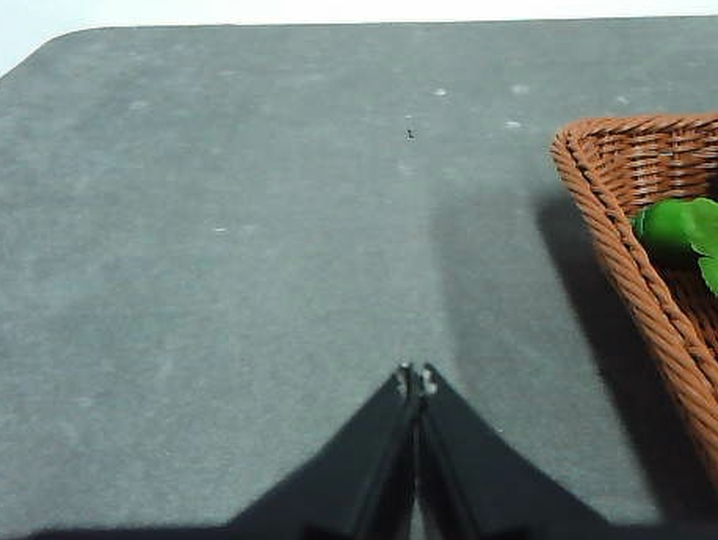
Distance between the brown wicker basket at (654, 291) and the table at (215, 228) please
I'd say 0.253m.
How far into the scene is the brown wicker basket at (654, 291), counting from the camera?
I'd say 0.242m.
The spot at (684, 24) from the spot at (22, 231), distance?
approx 0.635m
For this image, determine the depth of the table at (215, 228).
0.413m or so.
Find the difference in distance from the camera, the spot at (684, 24) versus the spot at (22, 231).
The spot at (684, 24) is 0.281m farther back.
